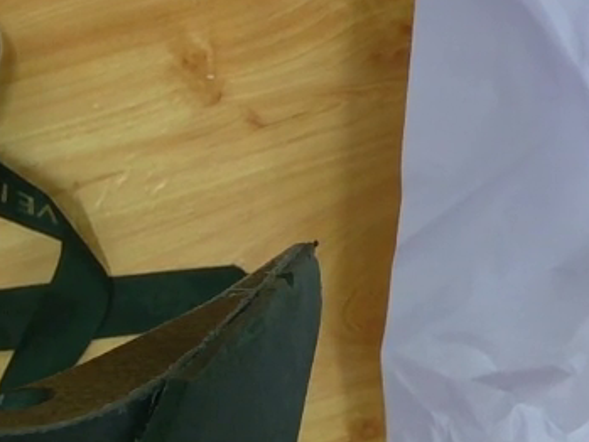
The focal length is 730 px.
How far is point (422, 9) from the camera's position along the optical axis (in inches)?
10.36

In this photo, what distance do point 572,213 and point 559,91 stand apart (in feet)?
0.185

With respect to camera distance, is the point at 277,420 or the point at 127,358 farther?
the point at 277,420

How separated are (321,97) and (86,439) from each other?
271mm

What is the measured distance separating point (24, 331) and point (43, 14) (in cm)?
13.0

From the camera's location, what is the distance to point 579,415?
27.8 centimetres

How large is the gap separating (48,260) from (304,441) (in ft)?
0.421

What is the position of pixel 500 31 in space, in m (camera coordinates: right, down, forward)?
(0.082, -0.076, 0.280)

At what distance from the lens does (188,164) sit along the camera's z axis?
12.90 inches

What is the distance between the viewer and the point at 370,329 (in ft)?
1.054

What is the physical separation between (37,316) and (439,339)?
0.523 ft

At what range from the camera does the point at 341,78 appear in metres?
0.325

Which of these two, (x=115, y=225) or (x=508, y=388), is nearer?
(x=508, y=388)

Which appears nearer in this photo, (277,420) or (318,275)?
(277,420)

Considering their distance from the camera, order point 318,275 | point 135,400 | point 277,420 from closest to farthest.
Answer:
point 135,400 < point 277,420 < point 318,275

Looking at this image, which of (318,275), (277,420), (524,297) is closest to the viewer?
(277,420)

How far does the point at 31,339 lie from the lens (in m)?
0.323

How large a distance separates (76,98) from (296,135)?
91 millimetres

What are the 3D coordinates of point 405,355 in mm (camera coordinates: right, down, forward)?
(42, 50, 276)

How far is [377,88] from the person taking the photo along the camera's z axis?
32.4 centimetres

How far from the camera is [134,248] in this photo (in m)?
0.328

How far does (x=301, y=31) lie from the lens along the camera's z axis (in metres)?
0.327

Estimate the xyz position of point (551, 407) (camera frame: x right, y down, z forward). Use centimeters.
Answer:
(10.1, 7.5, 27.9)
